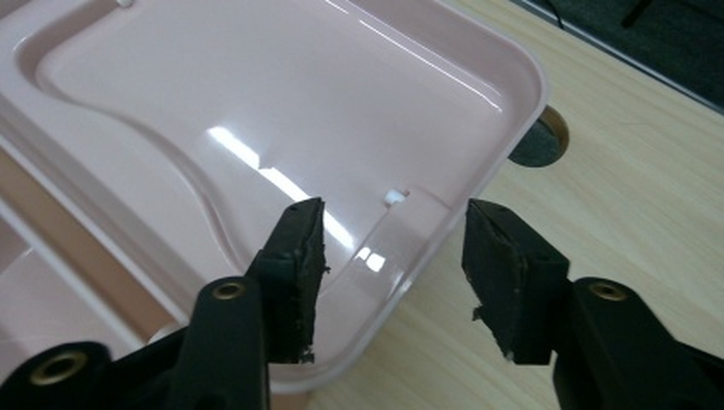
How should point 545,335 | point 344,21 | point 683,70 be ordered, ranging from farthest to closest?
1. point 683,70
2. point 344,21
3. point 545,335

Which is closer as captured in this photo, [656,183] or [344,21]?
[344,21]

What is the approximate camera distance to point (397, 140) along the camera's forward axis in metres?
0.154

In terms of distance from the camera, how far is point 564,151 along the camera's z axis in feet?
0.804

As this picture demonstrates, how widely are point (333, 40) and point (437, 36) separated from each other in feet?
0.158

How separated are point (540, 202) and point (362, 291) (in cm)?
16.0

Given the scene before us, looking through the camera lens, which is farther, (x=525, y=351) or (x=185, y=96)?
(x=185, y=96)

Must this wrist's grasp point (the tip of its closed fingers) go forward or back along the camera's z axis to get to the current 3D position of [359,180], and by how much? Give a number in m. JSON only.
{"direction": "forward", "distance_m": 0.037}

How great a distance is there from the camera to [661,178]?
23.4cm

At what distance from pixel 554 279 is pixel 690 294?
0.216m

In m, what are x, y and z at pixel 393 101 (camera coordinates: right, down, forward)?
(0.014, -0.045, 0.162)

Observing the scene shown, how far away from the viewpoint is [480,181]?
0.130 meters

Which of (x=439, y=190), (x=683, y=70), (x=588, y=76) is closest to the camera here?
(x=439, y=190)

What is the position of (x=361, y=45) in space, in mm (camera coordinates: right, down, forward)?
(0, -74, 173)

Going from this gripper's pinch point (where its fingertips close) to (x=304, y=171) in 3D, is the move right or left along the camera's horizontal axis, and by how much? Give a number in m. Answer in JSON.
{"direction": "left", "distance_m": 0.032}

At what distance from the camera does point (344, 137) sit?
0.156 meters

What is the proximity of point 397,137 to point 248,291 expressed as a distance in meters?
0.106

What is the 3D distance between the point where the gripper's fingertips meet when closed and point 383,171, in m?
0.042

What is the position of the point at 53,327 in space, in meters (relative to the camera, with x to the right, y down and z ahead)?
(-0.192, 0.077, 0.230)

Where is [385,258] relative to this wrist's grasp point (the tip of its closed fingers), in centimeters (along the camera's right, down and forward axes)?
(-0.1, 1.2, 1.7)

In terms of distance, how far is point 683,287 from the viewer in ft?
0.705

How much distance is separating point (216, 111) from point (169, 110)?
0.065ft

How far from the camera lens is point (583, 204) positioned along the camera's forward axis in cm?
23.2

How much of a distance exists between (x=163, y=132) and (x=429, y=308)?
168 mm

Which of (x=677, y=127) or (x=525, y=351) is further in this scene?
(x=677, y=127)

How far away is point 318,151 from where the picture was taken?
0.154 meters

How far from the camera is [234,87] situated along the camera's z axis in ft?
0.543
